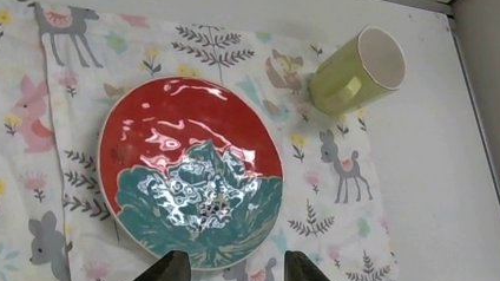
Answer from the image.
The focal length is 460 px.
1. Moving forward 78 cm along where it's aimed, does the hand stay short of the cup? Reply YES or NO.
NO.
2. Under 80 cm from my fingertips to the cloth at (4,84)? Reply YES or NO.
YES.
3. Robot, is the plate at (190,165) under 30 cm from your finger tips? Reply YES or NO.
NO.
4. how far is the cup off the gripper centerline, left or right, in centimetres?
Just about 14 cm to the right.
